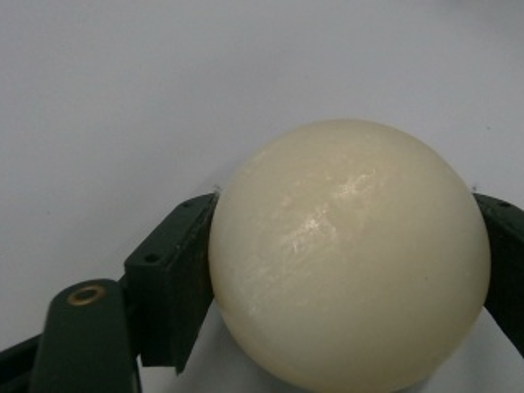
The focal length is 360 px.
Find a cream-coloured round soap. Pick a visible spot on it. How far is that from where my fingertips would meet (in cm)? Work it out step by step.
Where the fingertips would meet: pixel (333, 220), depth ≈ 11.4 cm
Cream-coloured round soap: pixel (349, 259), depth ≈ 6.9 cm
Forward = object depth - fingertip depth = 6.9 - 11.4 = -4.5 cm
Right of the fingertips ≈ -0.1 cm
Down from the fingertips ≈ 0.5 cm
Straight-line distance = √(forward² + right² + down²) = √((-4.5)² + (-0.1)² + 0.5²) = 4.5 cm
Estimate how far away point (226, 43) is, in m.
0.148
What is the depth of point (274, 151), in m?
0.084
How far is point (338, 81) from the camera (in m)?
0.141
